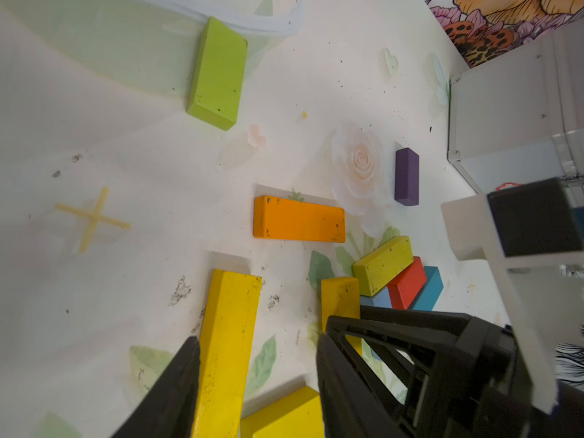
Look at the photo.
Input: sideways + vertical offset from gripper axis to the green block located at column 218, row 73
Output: left 2.7 cm, up 9.1 cm
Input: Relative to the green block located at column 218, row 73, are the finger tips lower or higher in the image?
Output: lower
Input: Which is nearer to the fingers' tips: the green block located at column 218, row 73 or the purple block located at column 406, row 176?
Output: green block
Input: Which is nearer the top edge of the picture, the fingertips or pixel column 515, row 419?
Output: the fingertips
